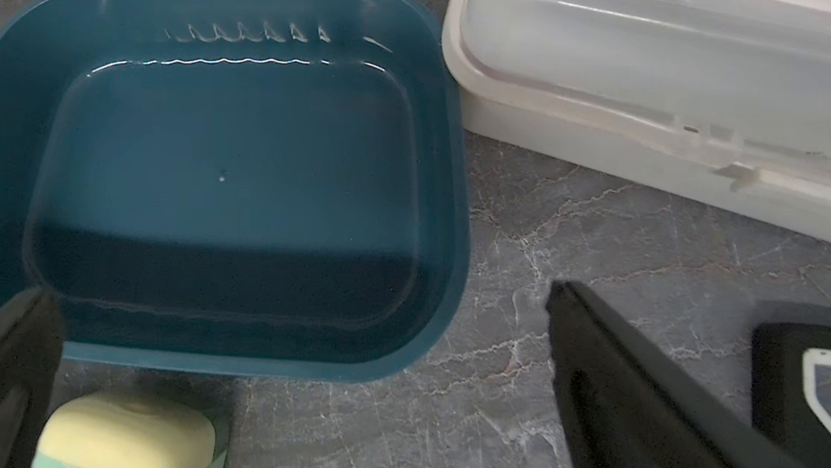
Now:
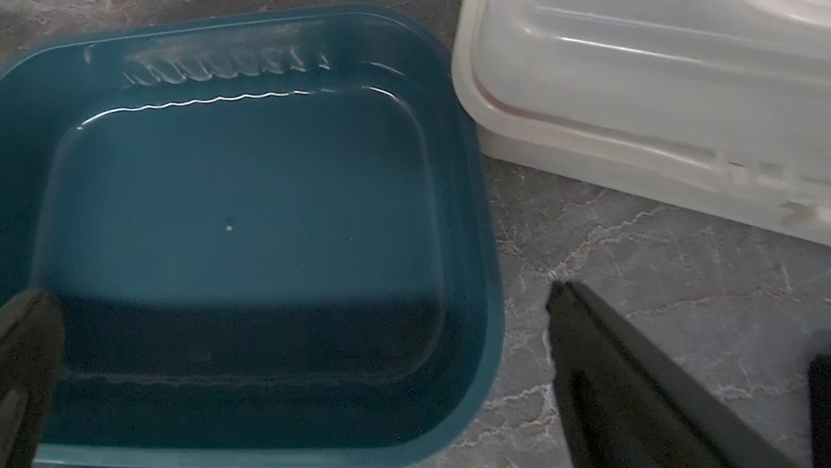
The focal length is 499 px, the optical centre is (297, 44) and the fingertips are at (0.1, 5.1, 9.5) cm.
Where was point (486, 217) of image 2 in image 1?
[463, 185]
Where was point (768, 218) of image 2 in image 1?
[720, 189]
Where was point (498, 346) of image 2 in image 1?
[461, 293]
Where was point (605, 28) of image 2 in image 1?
out of view
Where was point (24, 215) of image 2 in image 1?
[30, 149]
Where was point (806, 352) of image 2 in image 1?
[750, 320]
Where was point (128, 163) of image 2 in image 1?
[133, 112]
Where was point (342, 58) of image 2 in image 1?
[340, 32]
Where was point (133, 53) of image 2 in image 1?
[147, 7]
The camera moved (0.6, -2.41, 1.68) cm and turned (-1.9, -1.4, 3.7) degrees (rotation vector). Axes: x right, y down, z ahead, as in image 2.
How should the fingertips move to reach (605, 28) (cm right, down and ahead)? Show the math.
Same point in image 1: out of view, so can't triangulate
Depth ≈ 14.9 cm
Right of the camera = (x - centre x) * depth / focal length = (605 - 297) * 14.9 / 499 = 9.2 cm
Down from the camera = (y - centre y) * depth / focal length = (28 - 44) * 14.9 / 499 = -0.5 cm
From the fingertips = (right, down, depth) - fingertips = (9.2, -0.5, 14.9) - (0.1, 5.1, 9.5) = (9.1, -5.6, 5.4) cm
Between the fingers? no
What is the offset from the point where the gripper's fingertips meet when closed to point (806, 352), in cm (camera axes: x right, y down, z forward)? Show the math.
Same point in image 1: (750, 320)
Lens distortion: small
Without the rotation = (750, 320) rotated by (1.9, 1.4, -3.7) degrees = (781, 275)
Shift in y = 275 - 352 = -77 px
Pixels from centre = 275 - 44 = 231 px
Depth = (focal length * move down - pixels from centre * move ahead) / shift = (499 * (-2.41) - 231 * 1.68) / (-77) = (-1202.59 - 388.08) / (-77) = -1590.67 / (-77) = 20.7 cm
Right of the camera ≈ 21.2 cm
Down from the camera ≈ 12.0 cm
From the fingertips = (right, down, depth) - fingertips = (21.2, 12.0, 20.7) - (0.1, 5.1, 9.5) = (21.1, 6.9, 11.2) cm
Between the fingers? no
